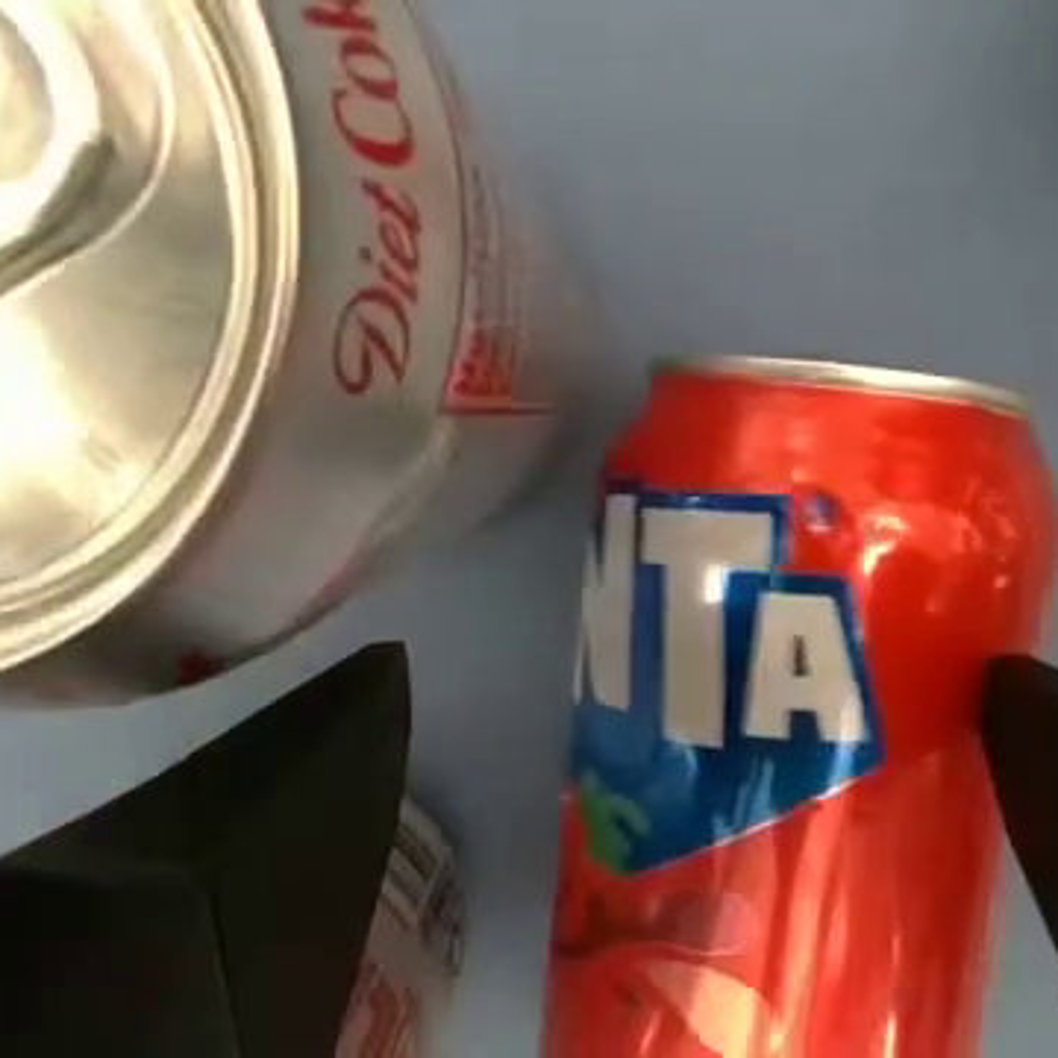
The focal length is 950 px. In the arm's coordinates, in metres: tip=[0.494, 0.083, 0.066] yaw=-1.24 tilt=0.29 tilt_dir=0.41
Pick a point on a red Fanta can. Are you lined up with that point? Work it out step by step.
Red Fanta can: at (797, 677)
Spot straight below the gripper: (710, 696)
Error right in the image ≈ 0.008 m
Error up in the image ≈ 0.005 m
Image right, in the arm's axes = (cos(yaw), sin(yaw)) = (cos(-1.24), sin(-1.24)) = (0.325, -0.946)
Image up, in the arm's axes = (-sin(yaw), cos(yaw)) = (0.946, 0.325)
Move = error right × image right + error up × image up = 0.008 × (0.325, -0.946) + 0.005 × (0.946, 0.325) = (0.007, -0.006) m
New position = tip + move = (0.494, 0.083) + (0.007, -0.006) = (0.501, 0.077) m
Distance to move = √(0.007² + (-0.006)²) = 0.009 m
Lined up (within 0.02 m)? 0.009 < 0.02, so yes
